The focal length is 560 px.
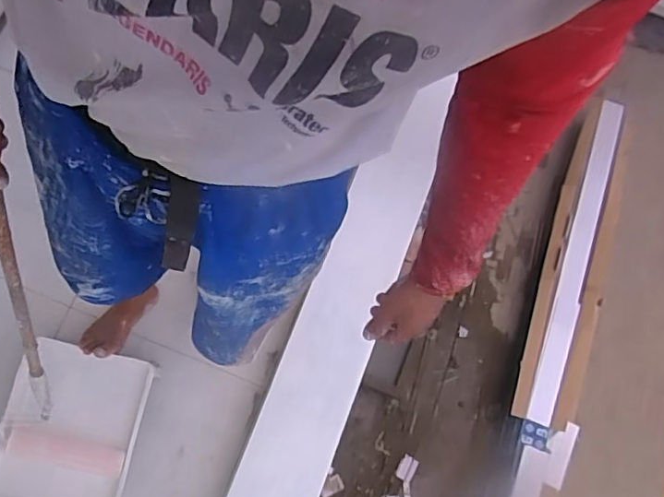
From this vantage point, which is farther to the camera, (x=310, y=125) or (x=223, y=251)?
(x=223, y=251)

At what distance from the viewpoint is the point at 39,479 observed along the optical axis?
1019 millimetres

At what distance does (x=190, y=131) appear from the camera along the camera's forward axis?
33.5cm

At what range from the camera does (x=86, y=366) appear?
1.115 meters

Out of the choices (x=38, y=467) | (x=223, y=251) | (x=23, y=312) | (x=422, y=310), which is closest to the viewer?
(x=223, y=251)

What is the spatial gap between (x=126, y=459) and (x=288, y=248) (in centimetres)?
77.4

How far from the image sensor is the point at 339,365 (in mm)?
1229

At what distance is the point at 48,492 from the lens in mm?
1015

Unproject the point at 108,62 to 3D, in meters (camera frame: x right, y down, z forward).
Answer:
(-0.132, -0.109, 0.325)

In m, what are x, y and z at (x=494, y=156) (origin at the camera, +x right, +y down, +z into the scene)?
(0.122, -0.069, 0.458)

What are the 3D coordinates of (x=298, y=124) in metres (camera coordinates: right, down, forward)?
(-0.020, -0.069, 0.319)

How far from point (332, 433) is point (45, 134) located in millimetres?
866

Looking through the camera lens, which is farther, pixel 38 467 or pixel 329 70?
pixel 38 467

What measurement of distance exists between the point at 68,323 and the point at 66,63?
1.016m

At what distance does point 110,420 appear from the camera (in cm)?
109.8

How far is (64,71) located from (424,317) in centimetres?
44.1

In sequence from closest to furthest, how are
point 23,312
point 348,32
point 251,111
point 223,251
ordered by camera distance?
point 348,32
point 251,111
point 223,251
point 23,312

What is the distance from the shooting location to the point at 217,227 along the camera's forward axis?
46.9 centimetres

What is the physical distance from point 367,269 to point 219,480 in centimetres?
58.9

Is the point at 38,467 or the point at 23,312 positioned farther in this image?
the point at 38,467

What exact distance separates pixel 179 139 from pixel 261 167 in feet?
0.211

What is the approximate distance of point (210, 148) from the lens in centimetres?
35.3

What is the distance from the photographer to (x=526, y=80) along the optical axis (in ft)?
1.267
